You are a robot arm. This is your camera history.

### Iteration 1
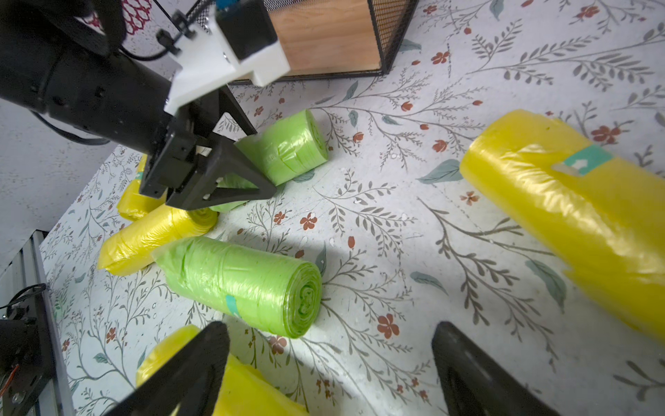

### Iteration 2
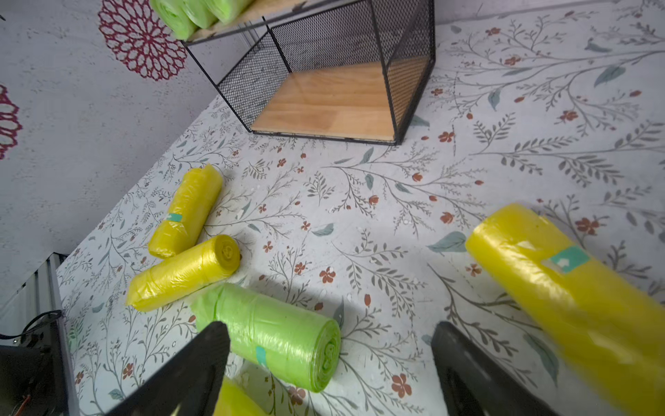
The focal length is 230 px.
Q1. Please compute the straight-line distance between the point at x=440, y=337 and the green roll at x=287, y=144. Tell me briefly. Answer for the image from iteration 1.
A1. Roughly 17.6 centimetres in a straight line.

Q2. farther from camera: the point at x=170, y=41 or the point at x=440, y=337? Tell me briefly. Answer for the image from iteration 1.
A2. The point at x=170, y=41, I'd say.

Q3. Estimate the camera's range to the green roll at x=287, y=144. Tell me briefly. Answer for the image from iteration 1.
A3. Close to 21.1 centimetres.

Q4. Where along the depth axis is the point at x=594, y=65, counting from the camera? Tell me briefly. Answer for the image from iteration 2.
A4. 24.6 centimetres, roughly.

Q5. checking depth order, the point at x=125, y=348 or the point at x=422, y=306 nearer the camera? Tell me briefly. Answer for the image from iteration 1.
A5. the point at x=422, y=306

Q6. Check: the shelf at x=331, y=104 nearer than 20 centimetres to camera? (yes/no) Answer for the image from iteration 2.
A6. No.

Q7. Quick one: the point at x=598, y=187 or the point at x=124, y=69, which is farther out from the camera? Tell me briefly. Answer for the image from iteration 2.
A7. That would be the point at x=124, y=69.

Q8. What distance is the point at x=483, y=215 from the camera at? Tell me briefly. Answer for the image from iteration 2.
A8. Looks like 21.4 centimetres.

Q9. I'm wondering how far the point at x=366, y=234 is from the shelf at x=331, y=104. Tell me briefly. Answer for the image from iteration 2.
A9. Best guess: 22.1 centimetres.

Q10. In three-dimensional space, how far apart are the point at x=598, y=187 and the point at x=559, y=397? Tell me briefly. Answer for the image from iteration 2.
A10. Around 15.4 centimetres.

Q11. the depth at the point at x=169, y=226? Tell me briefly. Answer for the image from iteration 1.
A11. Close to 24.3 centimetres.

